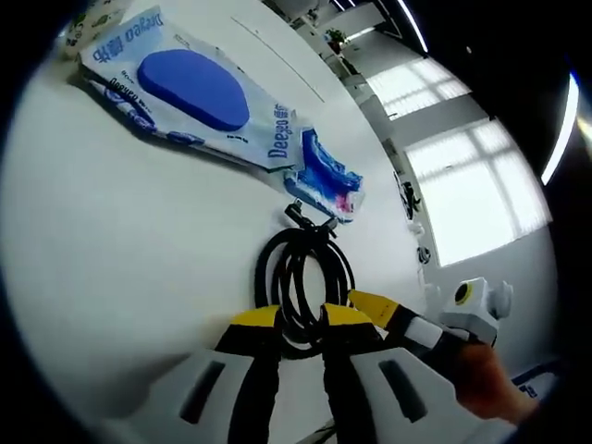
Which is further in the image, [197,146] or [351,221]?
[351,221]

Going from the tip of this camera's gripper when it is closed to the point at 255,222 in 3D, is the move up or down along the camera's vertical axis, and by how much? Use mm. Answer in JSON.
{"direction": "up", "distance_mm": 49}

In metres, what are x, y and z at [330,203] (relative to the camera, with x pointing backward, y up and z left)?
(-0.240, 0.021, -0.035)

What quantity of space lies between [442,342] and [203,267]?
195 millimetres

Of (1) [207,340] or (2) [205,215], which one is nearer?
(1) [207,340]

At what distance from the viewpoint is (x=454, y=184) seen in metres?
1.91

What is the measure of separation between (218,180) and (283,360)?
139 millimetres

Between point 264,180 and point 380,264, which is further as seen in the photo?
point 380,264

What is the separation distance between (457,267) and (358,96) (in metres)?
3.06

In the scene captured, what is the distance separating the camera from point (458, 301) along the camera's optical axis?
15.7 cm

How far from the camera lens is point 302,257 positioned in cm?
15.5

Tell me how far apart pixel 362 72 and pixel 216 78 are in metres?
5.22

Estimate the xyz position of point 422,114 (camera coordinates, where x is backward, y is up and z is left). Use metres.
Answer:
(-2.417, 1.744, -1.976)

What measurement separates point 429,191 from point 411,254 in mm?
1782

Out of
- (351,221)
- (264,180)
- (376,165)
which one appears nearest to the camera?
(264,180)

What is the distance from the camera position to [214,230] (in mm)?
112

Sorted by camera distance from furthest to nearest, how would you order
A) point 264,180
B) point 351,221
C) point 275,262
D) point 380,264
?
point 380,264, point 351,221, point 264,180, point 275,262

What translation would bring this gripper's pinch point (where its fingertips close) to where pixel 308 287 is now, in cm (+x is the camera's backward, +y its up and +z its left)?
(-4.3, -0.9, -0.8)

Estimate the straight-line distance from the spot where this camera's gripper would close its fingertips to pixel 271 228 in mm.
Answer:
56

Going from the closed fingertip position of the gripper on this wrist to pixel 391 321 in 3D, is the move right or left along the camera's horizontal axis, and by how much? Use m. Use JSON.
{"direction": "right", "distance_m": 0.080}

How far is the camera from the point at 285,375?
0.374 ft

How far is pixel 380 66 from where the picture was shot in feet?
10.97

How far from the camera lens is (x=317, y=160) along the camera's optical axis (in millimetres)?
207

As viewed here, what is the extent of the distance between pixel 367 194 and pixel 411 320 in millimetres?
328

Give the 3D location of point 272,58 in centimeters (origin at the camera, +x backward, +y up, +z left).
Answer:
(-25.8, 28.9, 5.3)

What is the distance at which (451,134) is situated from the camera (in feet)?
6.62

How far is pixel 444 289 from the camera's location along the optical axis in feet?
5.38
